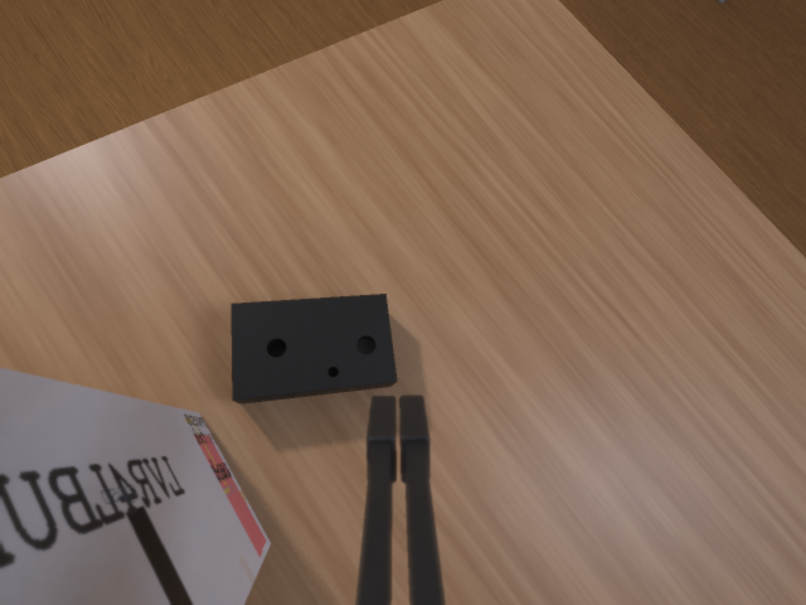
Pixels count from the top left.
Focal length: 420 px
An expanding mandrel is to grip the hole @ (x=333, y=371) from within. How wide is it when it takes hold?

Roughly 0.6 cm.

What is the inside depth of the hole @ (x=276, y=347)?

Roughly 2.0 cm.

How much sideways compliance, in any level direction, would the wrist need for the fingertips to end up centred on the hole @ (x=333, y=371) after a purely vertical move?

Roughly 3.2 cm.

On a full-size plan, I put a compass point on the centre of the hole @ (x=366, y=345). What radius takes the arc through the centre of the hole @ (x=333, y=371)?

Roughly 2.3 cm.

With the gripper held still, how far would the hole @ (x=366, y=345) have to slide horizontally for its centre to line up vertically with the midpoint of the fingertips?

Roughly 4.3 cm.

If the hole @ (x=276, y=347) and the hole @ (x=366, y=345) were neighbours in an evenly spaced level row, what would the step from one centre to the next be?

Roughly 4.8 cm.

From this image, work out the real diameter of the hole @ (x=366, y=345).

Roughly 1.1 cm.

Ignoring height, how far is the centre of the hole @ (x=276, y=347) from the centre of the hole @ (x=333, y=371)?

Roughly 3.3 cm.

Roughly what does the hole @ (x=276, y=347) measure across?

Roughly 1.0 cm.

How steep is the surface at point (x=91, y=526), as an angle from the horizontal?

Roughly 90°.

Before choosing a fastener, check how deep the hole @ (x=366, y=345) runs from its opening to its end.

Roughly 0.7 cm.

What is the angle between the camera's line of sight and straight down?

Roughly 21°.

